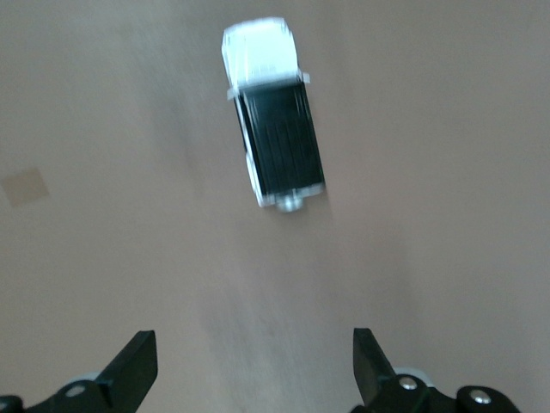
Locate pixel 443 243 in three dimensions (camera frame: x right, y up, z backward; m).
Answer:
(0.142, -0.028, -0.282)

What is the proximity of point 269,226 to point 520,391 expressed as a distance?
0.278 metres

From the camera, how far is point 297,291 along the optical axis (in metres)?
0.277

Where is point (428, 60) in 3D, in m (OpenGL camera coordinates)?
(0.120, 0.119, -0.263)

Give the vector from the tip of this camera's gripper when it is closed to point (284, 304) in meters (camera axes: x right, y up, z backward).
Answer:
(0.016, -0.016, -0.113)

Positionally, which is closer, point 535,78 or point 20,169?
point 20,169

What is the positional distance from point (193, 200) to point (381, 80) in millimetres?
176

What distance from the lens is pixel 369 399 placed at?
0.374ft

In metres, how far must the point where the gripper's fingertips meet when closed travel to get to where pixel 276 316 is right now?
0.117

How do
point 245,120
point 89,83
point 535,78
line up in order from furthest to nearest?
1. point 535,78
2. point 89,83
3. point 245,120

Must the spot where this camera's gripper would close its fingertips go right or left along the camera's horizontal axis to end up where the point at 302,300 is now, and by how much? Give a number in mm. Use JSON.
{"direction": "right", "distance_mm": 31}

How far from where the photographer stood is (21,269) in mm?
256

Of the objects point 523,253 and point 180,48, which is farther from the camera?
point 523,253

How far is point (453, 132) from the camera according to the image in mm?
272

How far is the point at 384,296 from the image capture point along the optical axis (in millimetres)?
283

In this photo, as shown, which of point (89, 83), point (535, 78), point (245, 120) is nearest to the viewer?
point (245, 120)

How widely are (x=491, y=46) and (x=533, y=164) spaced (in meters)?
0.104

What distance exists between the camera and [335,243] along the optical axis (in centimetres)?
27.5

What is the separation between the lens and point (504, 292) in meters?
0.292

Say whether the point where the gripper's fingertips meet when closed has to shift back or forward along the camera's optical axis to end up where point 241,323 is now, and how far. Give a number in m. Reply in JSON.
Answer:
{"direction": "forward", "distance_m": 0.111}

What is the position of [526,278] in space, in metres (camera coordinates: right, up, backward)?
(0.220, -0.060, -0.292)

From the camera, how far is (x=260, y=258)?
27.1 centimetres

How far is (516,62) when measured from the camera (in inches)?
10.60

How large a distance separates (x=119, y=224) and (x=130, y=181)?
1.40 inches

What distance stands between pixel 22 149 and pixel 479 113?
359 mm

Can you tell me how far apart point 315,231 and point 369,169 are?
66mm

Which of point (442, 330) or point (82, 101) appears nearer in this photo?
point (82, 101)
